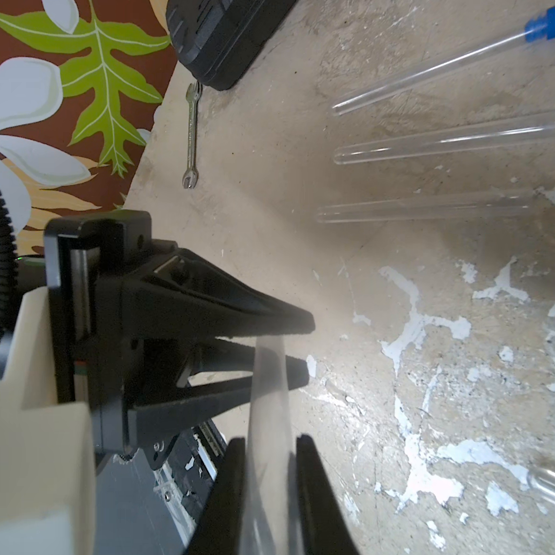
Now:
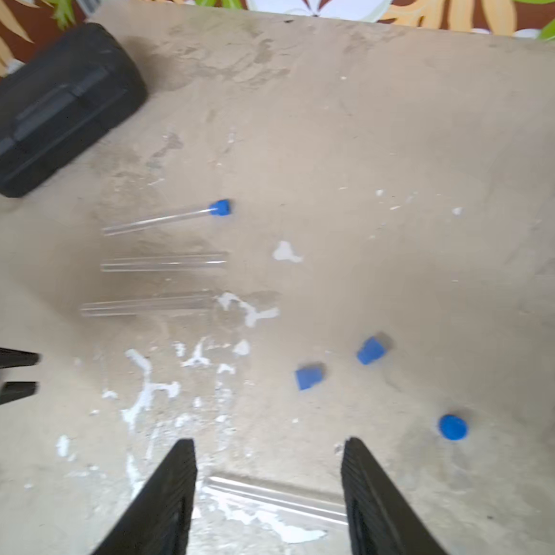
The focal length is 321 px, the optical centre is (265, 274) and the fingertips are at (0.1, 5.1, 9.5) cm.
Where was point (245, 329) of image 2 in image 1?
out of view
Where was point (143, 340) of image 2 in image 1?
[403, 255]
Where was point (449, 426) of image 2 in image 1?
out of view
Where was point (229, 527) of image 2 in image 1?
out of view
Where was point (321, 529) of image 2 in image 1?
out of view
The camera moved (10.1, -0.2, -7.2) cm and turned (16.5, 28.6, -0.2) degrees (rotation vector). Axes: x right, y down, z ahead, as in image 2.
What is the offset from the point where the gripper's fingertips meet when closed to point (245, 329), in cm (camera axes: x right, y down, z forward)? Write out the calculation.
Match in image 1: out of view, so can't triangulate
Estimated depth ≈ 30.4 cm
Right of the camera ≈ -1.9 cm
Down from the camera ≈ 4.8 cm
From the fingertips = (right, down, depth) - fingertips = (-1.9, 4.8, 30.4) - (0.1, 5.1, 9.5) = (-2.0, -0.3, 20.9) cm
Between the fingers? no
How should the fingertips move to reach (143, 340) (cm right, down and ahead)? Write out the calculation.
Match in image 1: (403, 255)
Lens distortion: small
Corrected for the turn = (403, 255) rotated by (-16.5, -28.6, 0.2) degrees = (235, 349)
Shift in x = 235 - 143 = 92 px
Pixels from centre = 235 - 265 = -30 px
Depth = (focal length * move right - pixels from centre * move ahead) / shift = (321 * 10.1 - (-30) * (-7.2)) / 92 = (3242.1 - 216) / 92 = 3026.1 / 92 = 32.9 cm
Right of the camera ≈ -12.5 cm
Down from the camera ≈ 6.3 cm
From the fingertips = (right, down, depth) - fingertips = (-12.5, 6.3, 32.9) - (0.1, 5.1, 9.5) = (-12.6, 1.2, 23.4) cm
Between the fingers? no
